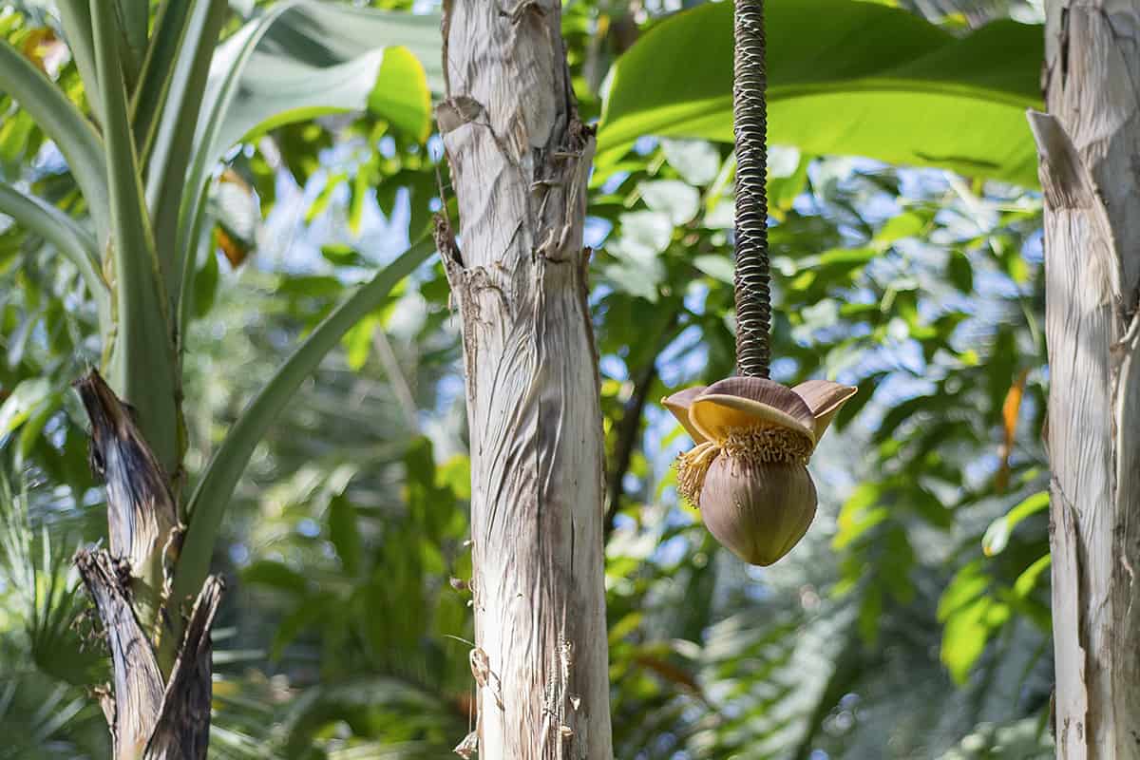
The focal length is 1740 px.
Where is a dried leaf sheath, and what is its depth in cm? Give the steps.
Pixel: (132, 493)
Endpoints: (98, 372), (153, 626)
Apparent size = √((153 - 98)² + (626 - 372)²) = 260 px
Physical size ≈ 29.0 cm
Depth = focal length · physical size / apparent size = 1740 · 29.0 / 260 = 194.1 cm
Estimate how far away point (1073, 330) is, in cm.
193.3
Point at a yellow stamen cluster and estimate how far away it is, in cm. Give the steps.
Pixel: (742, 450)
Endpoints: (677, 473), (805, 435)
Apparent size = √((805 - 677)² + (473 - 435)²) = 134 px
Physical size ≈ 11.5 cm
Depth = focal length · physical size / apparent size = 1740 · 11.5 / 134 = 149.3 cm
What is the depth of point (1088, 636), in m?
1.86
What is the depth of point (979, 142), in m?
2.57
